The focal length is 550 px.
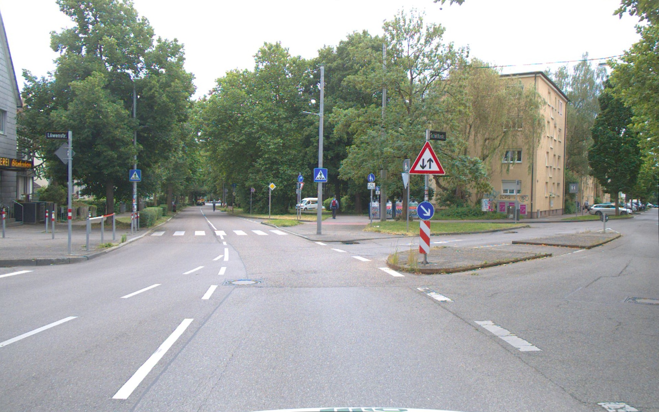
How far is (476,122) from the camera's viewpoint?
4557cm

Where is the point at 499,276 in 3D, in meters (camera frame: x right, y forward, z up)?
(3.46, 11.69, -1.49)

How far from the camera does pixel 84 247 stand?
1793cm

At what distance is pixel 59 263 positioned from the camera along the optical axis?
526 inches

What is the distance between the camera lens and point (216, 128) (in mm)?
60894

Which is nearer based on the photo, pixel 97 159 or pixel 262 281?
pixel 262 281

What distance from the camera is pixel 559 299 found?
8951 mm

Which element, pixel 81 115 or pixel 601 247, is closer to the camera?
pixel 601 247

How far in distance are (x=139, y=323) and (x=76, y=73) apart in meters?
24.7

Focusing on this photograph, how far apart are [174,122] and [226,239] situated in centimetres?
954

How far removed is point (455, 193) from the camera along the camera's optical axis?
51243 millimetres

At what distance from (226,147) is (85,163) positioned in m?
32.7

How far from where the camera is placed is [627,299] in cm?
924

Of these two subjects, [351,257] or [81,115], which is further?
[81,115]

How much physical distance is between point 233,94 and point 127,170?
109 feet

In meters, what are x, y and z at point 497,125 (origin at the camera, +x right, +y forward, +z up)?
(12.94, 44.20, 5.88)

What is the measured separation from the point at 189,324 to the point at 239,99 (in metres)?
55.5

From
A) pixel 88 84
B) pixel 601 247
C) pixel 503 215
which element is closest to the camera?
pixel 601 247

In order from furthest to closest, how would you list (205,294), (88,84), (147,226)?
(147,226)
(88,84)
(205,294)

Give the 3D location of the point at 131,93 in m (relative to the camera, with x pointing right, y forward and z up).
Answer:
(-11.76, 32.04, 6.01)

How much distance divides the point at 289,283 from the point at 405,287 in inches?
87.2

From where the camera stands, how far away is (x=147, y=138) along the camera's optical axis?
3319 centimetres

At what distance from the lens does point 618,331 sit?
6.77 m
